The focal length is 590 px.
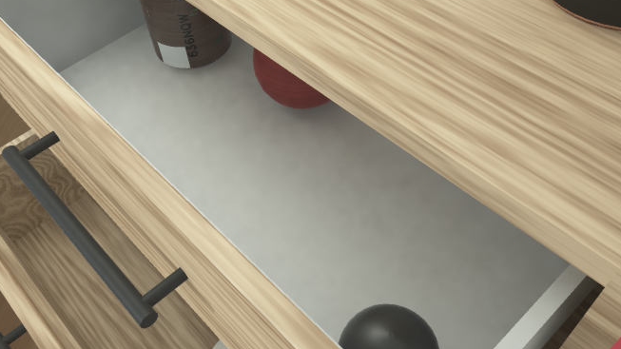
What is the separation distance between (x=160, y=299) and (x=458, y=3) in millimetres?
226

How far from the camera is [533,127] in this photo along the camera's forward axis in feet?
0.863

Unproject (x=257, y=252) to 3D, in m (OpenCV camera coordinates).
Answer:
(-0.037, 0.054, 0.408)

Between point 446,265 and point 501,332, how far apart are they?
2.12 inches

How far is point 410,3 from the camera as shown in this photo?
0.322 meters

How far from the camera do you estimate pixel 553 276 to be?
38.8cm

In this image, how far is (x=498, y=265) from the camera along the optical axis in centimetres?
39.4

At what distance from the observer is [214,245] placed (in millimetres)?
252

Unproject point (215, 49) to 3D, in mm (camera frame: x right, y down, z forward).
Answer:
(-84, -110, 518)

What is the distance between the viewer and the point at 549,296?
0.853 feet

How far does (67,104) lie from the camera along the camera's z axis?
12.26 inches

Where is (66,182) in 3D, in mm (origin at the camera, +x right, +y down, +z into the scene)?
(-260, 8, 615)

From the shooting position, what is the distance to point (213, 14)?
0.343 m

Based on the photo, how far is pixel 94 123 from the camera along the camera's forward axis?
0.989 feet
